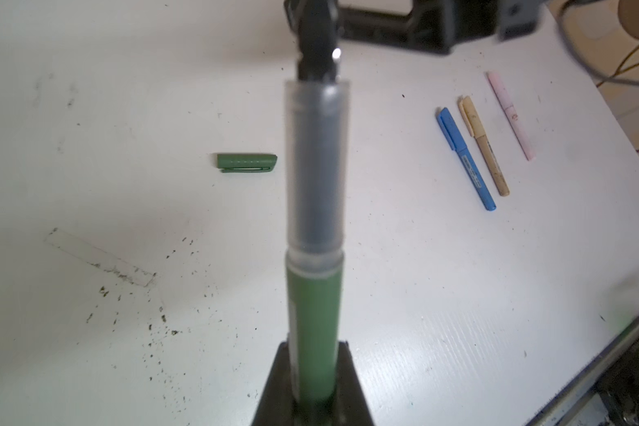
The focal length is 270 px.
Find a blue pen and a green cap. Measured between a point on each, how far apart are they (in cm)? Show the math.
Blue pen: at (446, 122), depth ≈ 35.9 cm
Green cap: at (233, 163), depth ≈ 26.3 cm
Gap across the image ≈ 25.8 cm
Depth gap = 35.9 - 26.3 = 9.6 cm
Distance = √(gap across the image² + depth gap²) = √(25.8² + 9.6²) = 27.5 cm
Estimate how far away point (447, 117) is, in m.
0.36
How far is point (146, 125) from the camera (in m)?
0.26
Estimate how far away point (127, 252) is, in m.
0.23
